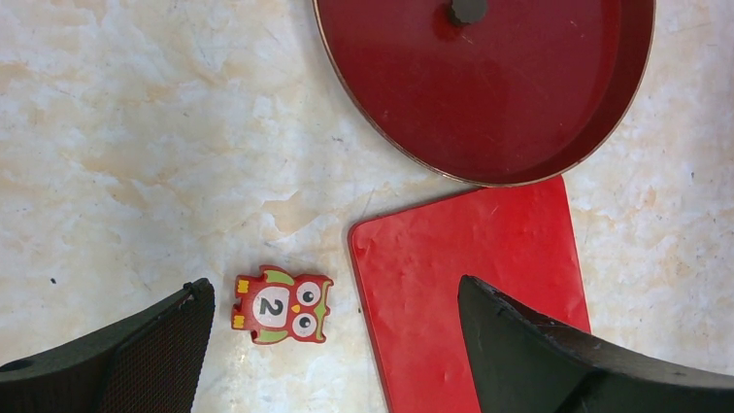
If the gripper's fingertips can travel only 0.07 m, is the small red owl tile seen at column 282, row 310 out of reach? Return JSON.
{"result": true}

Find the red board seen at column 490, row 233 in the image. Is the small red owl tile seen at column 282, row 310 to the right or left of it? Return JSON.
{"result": "left"}

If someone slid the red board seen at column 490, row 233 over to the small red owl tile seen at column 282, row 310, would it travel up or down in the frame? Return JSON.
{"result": "down"}

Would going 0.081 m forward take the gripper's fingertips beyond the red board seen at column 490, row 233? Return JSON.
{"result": false}

